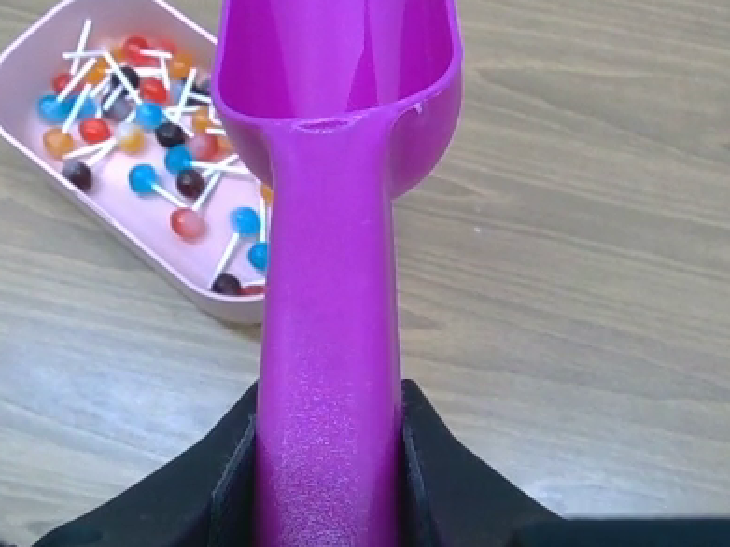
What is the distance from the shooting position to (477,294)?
0.352 m

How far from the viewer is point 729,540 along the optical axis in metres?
0.034

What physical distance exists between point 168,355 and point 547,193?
0.664ft

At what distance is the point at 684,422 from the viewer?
32.8 centimetres

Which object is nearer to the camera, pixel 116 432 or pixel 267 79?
pixel 267 79

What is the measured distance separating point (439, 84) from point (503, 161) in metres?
0.228

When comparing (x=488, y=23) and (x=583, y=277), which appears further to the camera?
(x=488, y=23)

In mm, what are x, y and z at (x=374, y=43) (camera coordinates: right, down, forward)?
(3, -67, 215)

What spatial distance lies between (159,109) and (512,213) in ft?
0.614

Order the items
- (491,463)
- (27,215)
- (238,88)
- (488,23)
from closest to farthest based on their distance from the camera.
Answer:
1. (238,88)
2. (491,463)
3. (27,215)
4. (488,23)

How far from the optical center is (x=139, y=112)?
374mm

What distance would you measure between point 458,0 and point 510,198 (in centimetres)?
12.7

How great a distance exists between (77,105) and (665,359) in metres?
0.314

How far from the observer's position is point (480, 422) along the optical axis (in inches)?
12.95

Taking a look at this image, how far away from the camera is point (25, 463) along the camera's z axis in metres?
0.324

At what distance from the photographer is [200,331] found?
34.6cm

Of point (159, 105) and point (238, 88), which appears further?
point (159, 105)

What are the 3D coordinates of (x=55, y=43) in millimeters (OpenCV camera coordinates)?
(-157, -116, 373)

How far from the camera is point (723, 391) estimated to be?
0.333 m

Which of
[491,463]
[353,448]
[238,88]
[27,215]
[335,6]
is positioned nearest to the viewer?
[353,448]

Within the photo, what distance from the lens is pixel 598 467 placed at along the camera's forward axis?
0.321 metres

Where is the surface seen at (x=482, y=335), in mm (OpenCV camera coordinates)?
(55, 29, 344)

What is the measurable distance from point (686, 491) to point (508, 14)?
0.874 ft
